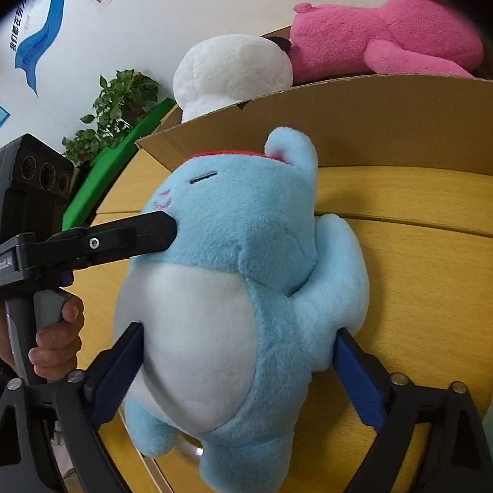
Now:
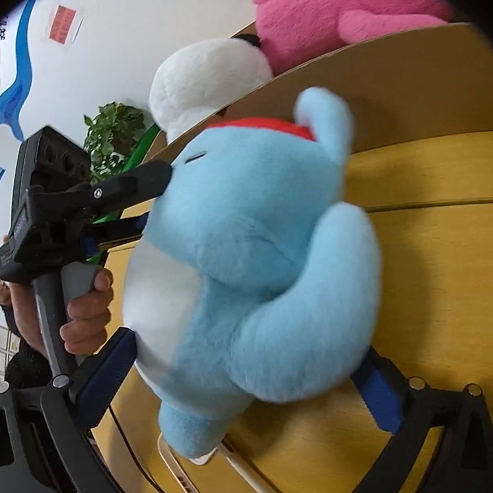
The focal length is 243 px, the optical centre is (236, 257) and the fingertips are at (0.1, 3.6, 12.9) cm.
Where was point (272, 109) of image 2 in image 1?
[287, 114]
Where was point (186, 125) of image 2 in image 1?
[203, 108]
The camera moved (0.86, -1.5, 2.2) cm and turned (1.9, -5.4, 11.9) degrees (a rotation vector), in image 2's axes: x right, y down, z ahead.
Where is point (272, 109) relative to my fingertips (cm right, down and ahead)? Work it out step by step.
In image 1: (287, 114)
Lens distortion: too large to triangulate
Estimated depth: about 14.5 cm
Right of the camera: about 2.5 cm
Down from the camera: about -10.3 cm
Offset = (right, down, depth) - fingertips = (2.5, -10.3, 14.5) - (0.1, 3.6, 12.9) = (2.4, -13.9, 1.6) cm
Between the fingers? no
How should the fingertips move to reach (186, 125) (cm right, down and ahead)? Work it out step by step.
In image 1: (203, 108)
Lens distortion: too large to triangulate
Estimated depth: about 23.7 cm
Right of the camera: about -5.6 cm
Down from the camera: about -14.7 cm
Offset = (right, down, depth) - fingertips = (-5.6, -14.7, 23.7) - (0.1, 3.6, 12.9) = (-5.7, -18.3, 10.8) cm
Between the fingers? no
